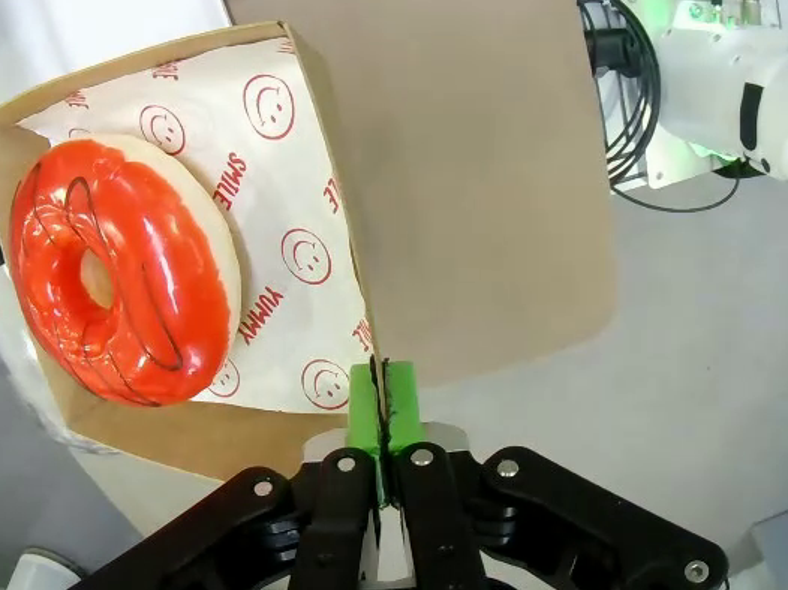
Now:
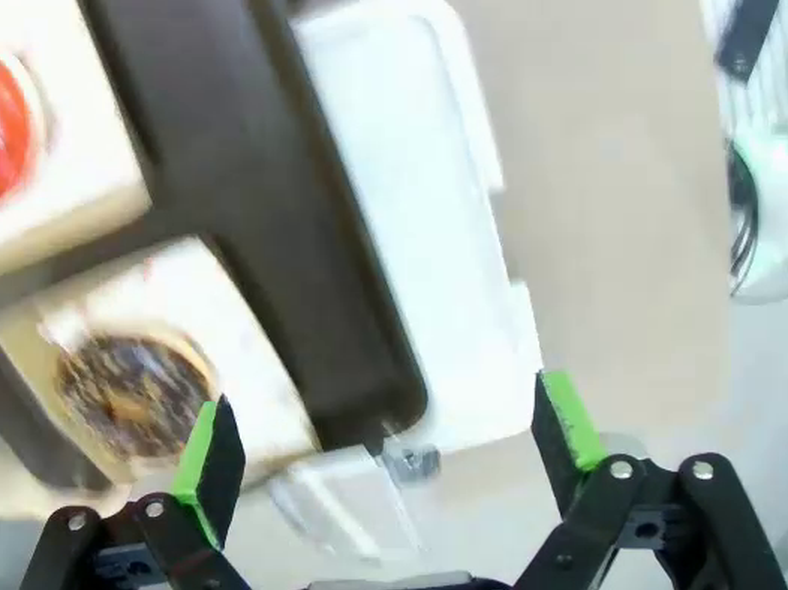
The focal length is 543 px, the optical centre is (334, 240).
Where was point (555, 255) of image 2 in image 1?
[331, 86]
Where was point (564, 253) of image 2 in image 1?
[343, 84]
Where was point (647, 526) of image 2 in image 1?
on the gripper
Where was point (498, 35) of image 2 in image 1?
out of view
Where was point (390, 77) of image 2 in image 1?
out of view
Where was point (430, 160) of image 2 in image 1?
out of view
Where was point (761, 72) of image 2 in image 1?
out of view
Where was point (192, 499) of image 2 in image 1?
on the gripper
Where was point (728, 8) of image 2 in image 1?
out of view
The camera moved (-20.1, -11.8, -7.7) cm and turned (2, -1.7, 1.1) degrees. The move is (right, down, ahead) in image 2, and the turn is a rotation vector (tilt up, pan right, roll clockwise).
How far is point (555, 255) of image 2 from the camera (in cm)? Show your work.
Match in image 1: (331, 86)
Lens distortion: too large to triangulate
Estimated depth ~ 48.6 cm
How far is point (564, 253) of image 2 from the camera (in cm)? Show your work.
Match in image 1: (343, 84)
Lens distortion: too large to triangulate
Estimated depth ~ 48.5 cm
